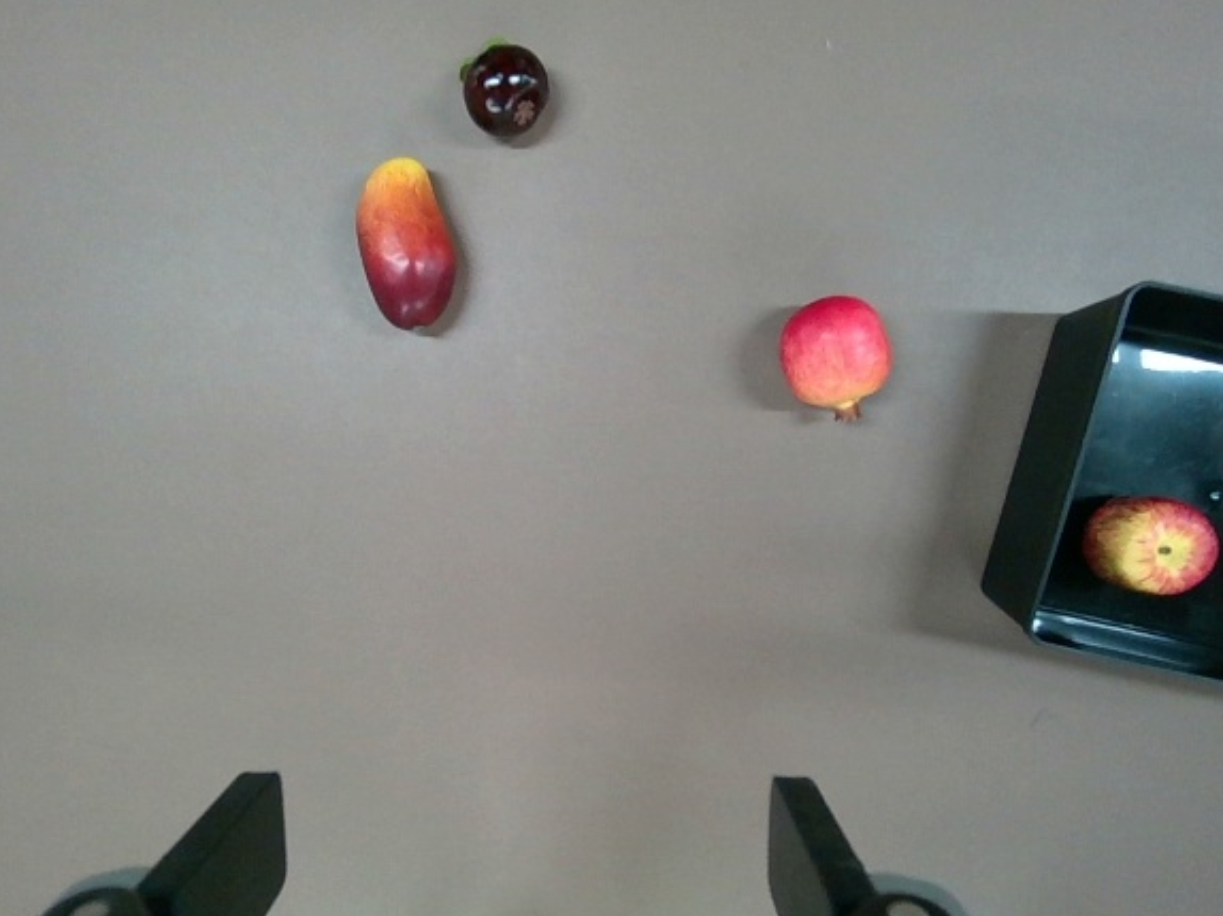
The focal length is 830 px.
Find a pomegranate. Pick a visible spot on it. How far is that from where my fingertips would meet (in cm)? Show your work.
Where the fingertips would meet: at (526, 819), depth ≈ 16.4 cm
Pomegranate: at (834, 344), depth ≈ 55.7 cm
Ahead = object depth - fingertip depth = 55.7 - 16.4 = 39.3 cm
Right of the fingertips ≈ 18.3 cm
Down from the fingertips ≈ -17.3 cm
Straight-line distance = sqrt(ahead^2 + right^2 + down^2) = sqrt(39.3^2 + 18.3^2 + (-17.3)^2) = 46.7 cm
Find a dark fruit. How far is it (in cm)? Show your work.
Position in the image: (508, 88)
Opposite edges: (475, 58), (536, 120)
Apparent span = sqrt((536 - 475)^2 + (120 - 58)^2) = 87 px
Actual span ≈ 5.8 cm
Distance from the camera = focal length * actual span / apparent span = 830 * 5.8 / 87 = 55.3 cm
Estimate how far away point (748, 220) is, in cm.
61.7
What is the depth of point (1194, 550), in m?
0.555
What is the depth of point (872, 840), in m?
0.677
